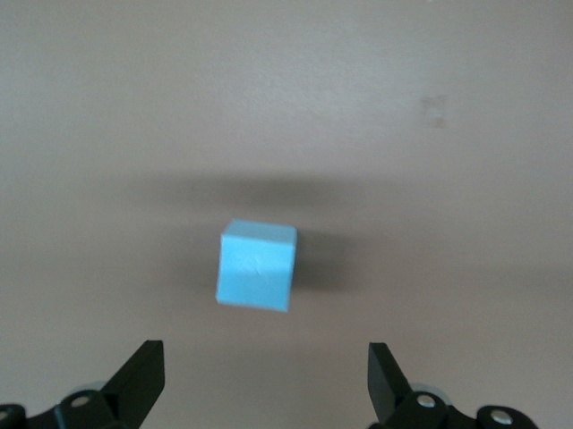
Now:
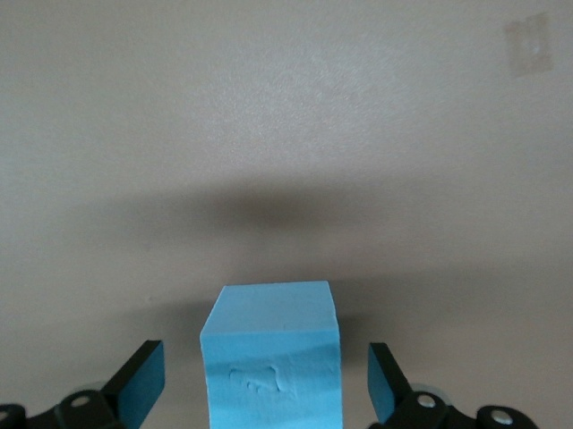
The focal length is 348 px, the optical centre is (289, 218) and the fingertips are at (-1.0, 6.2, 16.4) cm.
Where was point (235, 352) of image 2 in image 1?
[240, 245]
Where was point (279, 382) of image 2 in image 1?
[258, 269]
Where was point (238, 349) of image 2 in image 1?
[242, 244]
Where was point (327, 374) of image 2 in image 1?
[284, 269]
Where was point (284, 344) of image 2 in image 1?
[263, 249]
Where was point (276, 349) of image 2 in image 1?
[259, 250]
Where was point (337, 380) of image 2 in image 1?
[289, 273]
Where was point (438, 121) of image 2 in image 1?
[378, 146]
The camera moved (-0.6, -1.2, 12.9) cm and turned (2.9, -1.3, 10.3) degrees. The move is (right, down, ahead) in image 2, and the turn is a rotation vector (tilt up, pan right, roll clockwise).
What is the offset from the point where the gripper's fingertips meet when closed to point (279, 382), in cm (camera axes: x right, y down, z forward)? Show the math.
Same point in image 1: (258, 269)
Lens distortion: small
Without the rotation = (258, 269) rotated by (-2.9, 1.3, -10.3) degrees = (277, 291)
Shift in y = 291 - 382 = -91 px
Pixels from centre = 291 - 218 = 73 px
Depth = (focal length * move down - pixels from centre * move ahead) / shift = (348 * (-1.2) - 73 * 12.9) / (-91) = (-417.6 - 941.7) / (-91) = -1359.3 / (-91) = 14.9 cm
Right of the camera = (x - centre x) * depth / focal length = (279 - 289) * 14.9 / 348 = -0.4 cm
Down from the camera = (y - centre y) * depth / focal length = (382 - 218) * 14.9 / 348 = 7.0 cm
Offset = (right, down, depth) - fingertips = (-0.4, 7.0, 14.9) - (-1.0, 6.2, 16.4) = (0.6, 0.8, -1.5) cm
Between the fingers? yes
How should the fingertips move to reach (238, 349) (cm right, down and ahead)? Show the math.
Same point in image 1: (242, 244)
Lens distortion: small
Without the rotation = (242, 244) rotated by (-2.9, 1.3, -10.3) degrees = (257, 269)
Shift in y = 269 - 349 = -80 px
Pixels from centre = 269 - 218 = 51 px
Depth = (focal length * move down - pixels from centre * move ahead) / shift = (348 * (-1.2) - 51 * 12.9) / (-80) = (-417.6 - 657.9) / (-80) = -1075.5 / (-80) = 13.4 cm
Right of the camera = (x - centre x) * depth / focal length = (238 - 289) * 13.4 / 348 = -2.0 cm
Down from the camera = (y - centre y) * depth / focal length = (349 - 218) * 13.4 / 348 = 5.0 cm
Offset = (right, down, depth) - fingertips = (-2.0, 5.0, 13.4) - (-1.0, 6.2, 16.4) = (-1.0, -1.2, -3.0) cm
Between the fingers? maybe
